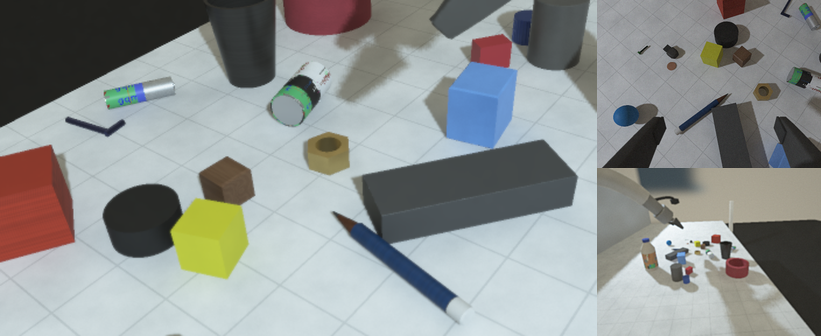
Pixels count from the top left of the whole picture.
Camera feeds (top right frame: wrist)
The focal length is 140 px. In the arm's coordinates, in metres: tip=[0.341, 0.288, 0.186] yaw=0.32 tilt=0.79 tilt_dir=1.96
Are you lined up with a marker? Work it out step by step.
Marker: at (698, 115)
Going straight down, the gripper lands at: (725, 124)
Offset right in the picture ~ -0.052 m
Offset up in the picture ~ 0.016 m
Picture right, in the arm's axes = (cos(yaw), sin(yaw)) = (cos(0.32), sin(0.32)) = (0.949, 0.315)
Picture up, in the arm's axes = (-sin(yaw), cos(yaw)) = (-0.315, 0.949)
Move = offset right * picture right + offset up * picture up = -0.052 * (0.949, 0.315) + 0.016 * (-0.315, 0.949) = (-0.054, -0.001) m
Target = tip + move = (0.341, 0.288) + (-0.054, -0.001) = (0.287, 0.287) m
Distance to move = sqrt((-0.054)**2 + (-0.001)**2) = 0.054 m
Lined up (within 0.02 m)? 0.054 >= 0.02, so no
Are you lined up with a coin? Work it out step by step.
Coin: at (671, 66)
Going straight down, the gripper lands at: (725, 124)
Offset right in the picture ~ -0.120 m
Offset up in the picture ~ 0.124 m
Picture right, in the arm's axes = (cos(yaw), sin(yaw)) = (cos(0.32), sin(0.32)) = (0.949, 0.315)
Picture up, in the arm's axes = (-sin(yaw), cos(yaw)) = (-0.315, 0.949)
Move = offset right * picture right + offset up * picture up = -0.120 * (0.949, 0.315) + 0.124 * (-0.315, 0.949) = (-0.153, 0.080) m
Target = tip + move = (0.341, 0.288) + (-0.153, 0.080) = (0.188, 0.368) m
Distance to move = sqrt((-0.153)**2 + 0.080**2) = 0.173 m
Lined up (within 0.02 m)? 0.173 >= 0.02, so no
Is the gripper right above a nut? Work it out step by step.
Nut: at (765, 87)
Going straight down, the gripper lands at: (725, 124)
Offset right in the picture ~ 0.079 m
Offset up in the picture ~ 0.071 m
Picture right, in the arm's axes = (cos(yaw), sin(yaw)) = (cos(0.32), sin(0.32)) = (0.949, 0.315)
Picture up, in the arm's axes = (-sin(yaw), cos(yaw)) = (-0.315, 0.949)
Move = offset right * picture right + offset up * picture up = 0.079 * (0.949, 0.315) + 0.071 * (-0.315, 0.949) = (0.053, 0.092) m
Target = tip + move = (0.341, 0.288) + (0.053, 0.092) = (0.394, 0.380) m
Distance to move = sqrt(0.053**2 + 0.092**2) = 0.106 m
Lined up (within 0.02 m)? 0.106 >= 0.02, so no
